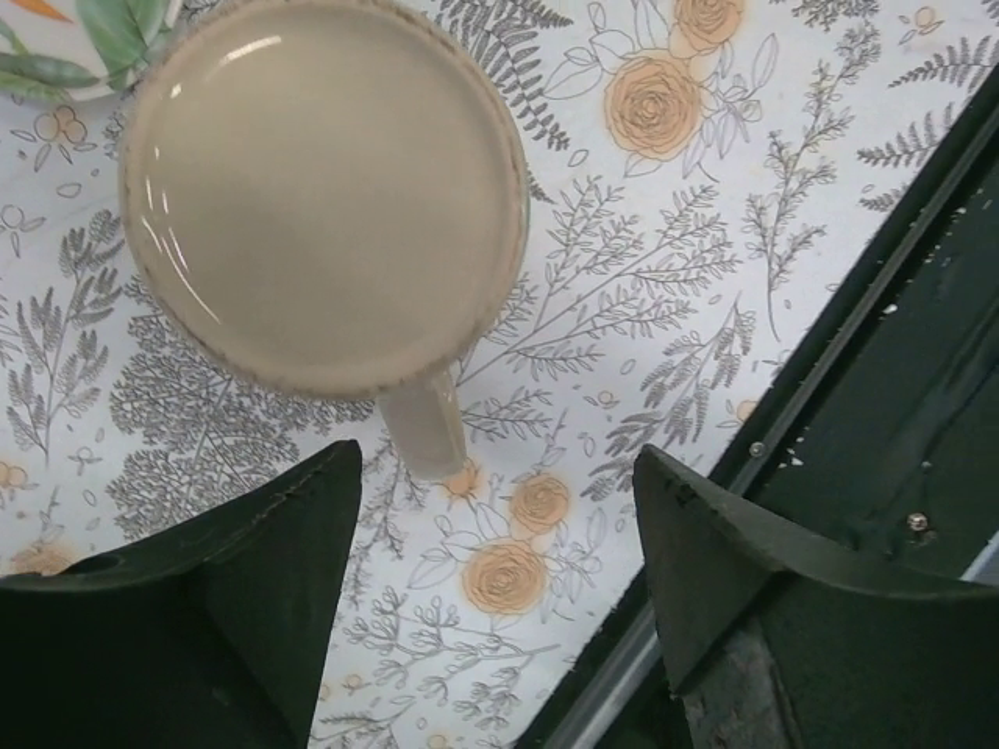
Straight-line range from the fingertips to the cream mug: 3.4 in.
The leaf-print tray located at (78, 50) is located 8.5 in from the end effector's fingertips.
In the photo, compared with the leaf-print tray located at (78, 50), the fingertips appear lower.
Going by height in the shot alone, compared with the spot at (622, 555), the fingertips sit higher.
